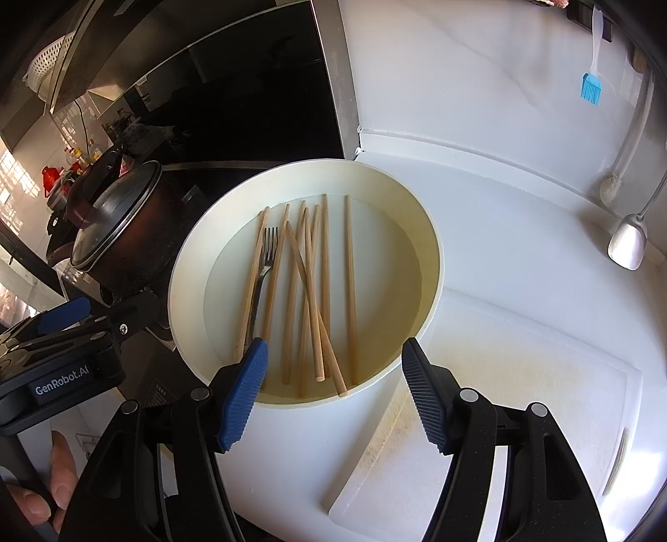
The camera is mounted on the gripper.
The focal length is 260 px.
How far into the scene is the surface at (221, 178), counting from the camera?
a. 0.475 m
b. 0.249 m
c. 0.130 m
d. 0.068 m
a
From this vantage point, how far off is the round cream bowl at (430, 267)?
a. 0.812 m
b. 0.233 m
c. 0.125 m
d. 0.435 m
b
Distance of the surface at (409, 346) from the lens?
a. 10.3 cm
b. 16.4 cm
a
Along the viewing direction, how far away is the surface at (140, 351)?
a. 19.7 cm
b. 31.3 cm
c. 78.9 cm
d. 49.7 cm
b
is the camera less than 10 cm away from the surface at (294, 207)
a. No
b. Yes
a
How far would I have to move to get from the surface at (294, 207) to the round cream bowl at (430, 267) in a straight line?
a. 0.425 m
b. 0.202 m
b
